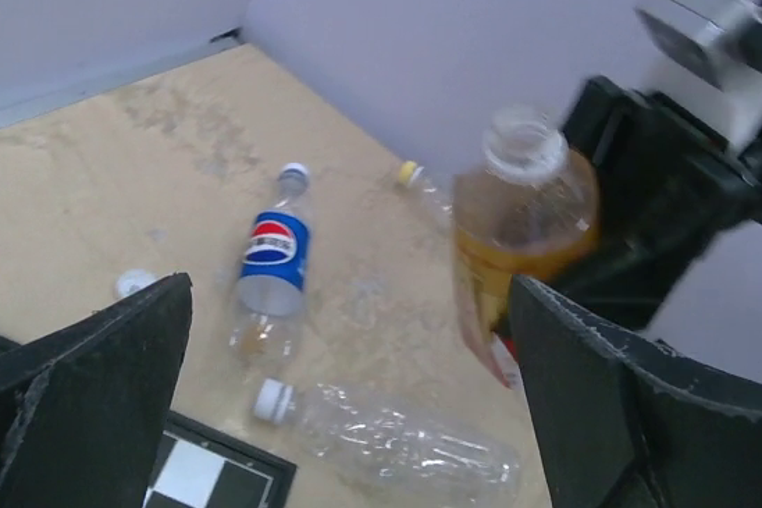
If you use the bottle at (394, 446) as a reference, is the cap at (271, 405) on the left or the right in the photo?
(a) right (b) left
(b)
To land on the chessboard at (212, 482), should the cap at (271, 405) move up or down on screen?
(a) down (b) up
(a)
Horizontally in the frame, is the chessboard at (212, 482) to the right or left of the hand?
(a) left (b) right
(a)
